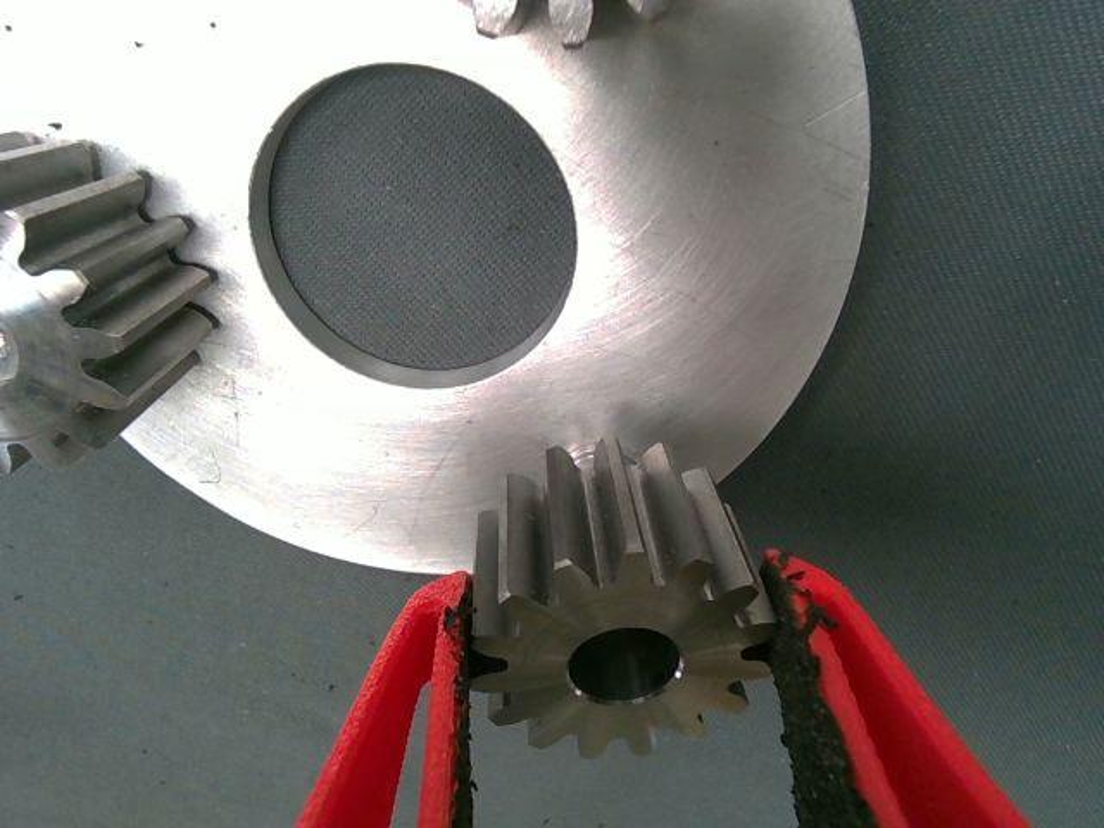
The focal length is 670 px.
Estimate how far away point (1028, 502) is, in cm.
13.4
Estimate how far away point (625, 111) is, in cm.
9.4
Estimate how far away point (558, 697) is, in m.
0.093
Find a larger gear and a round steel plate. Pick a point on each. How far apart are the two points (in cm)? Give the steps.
Larger gear: pixel (623, 608), depth ≈ 8.3 cm
Round steel plate: pixel (708, 130), depth ≈ 9.5 cm
Offset in the image plane ≈ 6.7 cm
Depth offset = 9.5 - 8.3 = 1.2 cm
Distance = √(offset in the image plane² + depth offset²) = √(6.7² + 1.2²) = 6.8 cm
